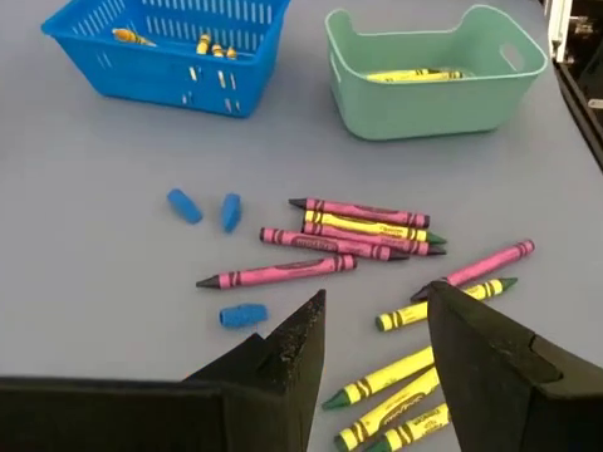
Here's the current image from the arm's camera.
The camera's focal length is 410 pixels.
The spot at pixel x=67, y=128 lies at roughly 12 inches from the camera.
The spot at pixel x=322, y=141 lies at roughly 12 inches from the camera.
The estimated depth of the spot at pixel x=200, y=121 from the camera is 13 inches.
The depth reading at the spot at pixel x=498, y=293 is 9 inches.
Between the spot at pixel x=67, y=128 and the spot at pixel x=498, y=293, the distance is 13 inches.
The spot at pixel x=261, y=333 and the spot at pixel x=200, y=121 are 7 inches apart.
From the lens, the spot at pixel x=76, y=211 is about 10 inches away.
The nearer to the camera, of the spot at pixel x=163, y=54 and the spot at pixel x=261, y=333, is the spot at pixel x=261, y=333.
